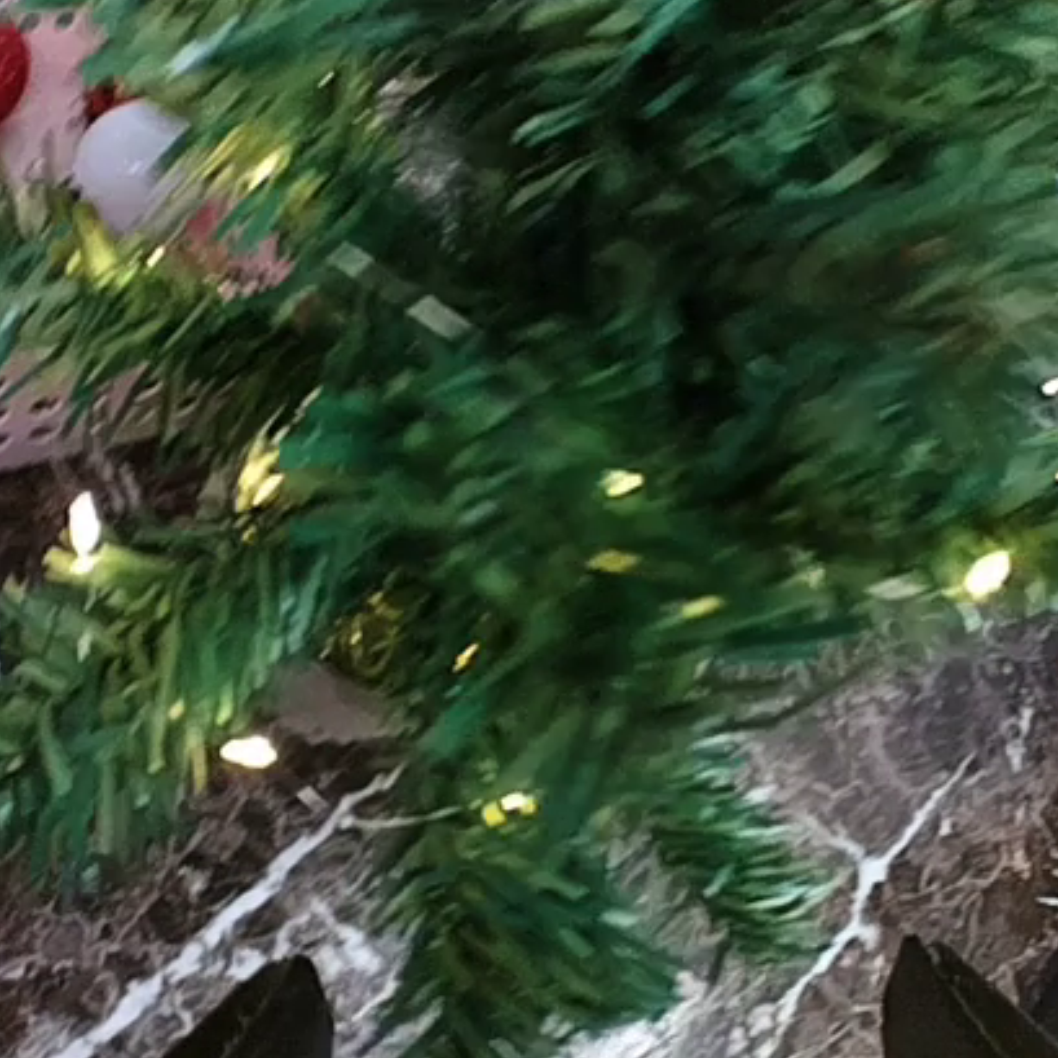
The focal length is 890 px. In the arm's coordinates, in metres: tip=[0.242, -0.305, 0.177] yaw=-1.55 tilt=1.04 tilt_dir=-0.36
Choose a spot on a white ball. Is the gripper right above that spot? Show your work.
White ball: at (120, 174)
Spot straight below the gripper: (293, 981)
Error right in the picture ~ -0.107 m
Error up in the picture ~ 0.229 m
Picture right, in the arm's axes = (cos(yaw), sin(yaw)) = (cos(-1.55), sin(-1.55)) = (0.021, -1.000)
Picture up, in the arm's axes = (-sin(yaw), cos(yaw)) = (1.000, 0.021)
Move = error right * picture right + error up * picture up = -0.107 * (0.021, -1.000) + 0.229 * (1.000, 0.021) = (0.227, 0.112) m
Goal = tip + move = (0.242, -0.305) + (0.227, 0.112) = (0.469, -0.193) m
Distance to move = sqrt(0.227**2 + 0.112**2) = 0.253 m
Lined up (within 0.02 m)? 0.253 >= 0.02, so no
